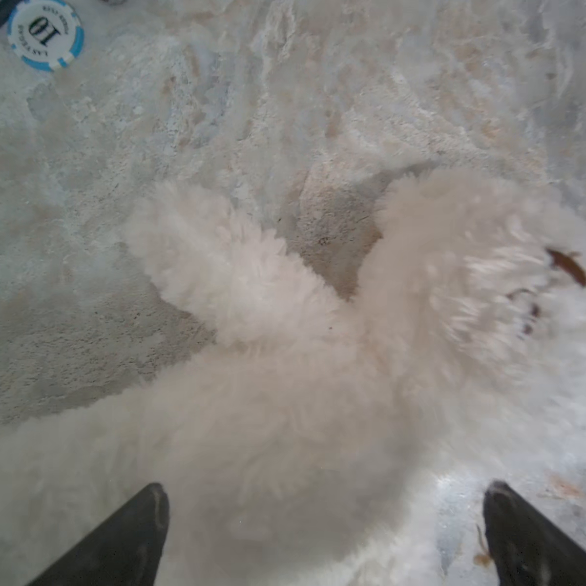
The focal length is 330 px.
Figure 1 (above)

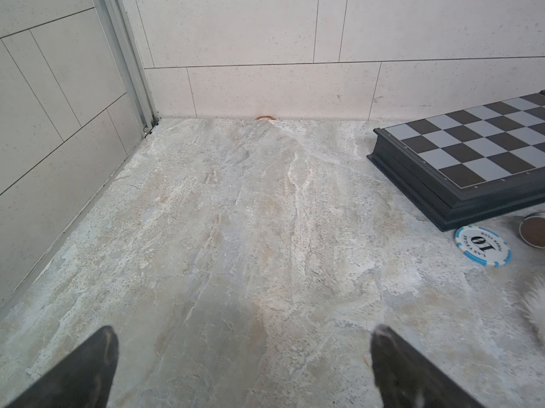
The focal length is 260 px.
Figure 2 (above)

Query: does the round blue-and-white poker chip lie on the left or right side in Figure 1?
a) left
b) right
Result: a)
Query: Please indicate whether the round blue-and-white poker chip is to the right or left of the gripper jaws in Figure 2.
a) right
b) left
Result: a)
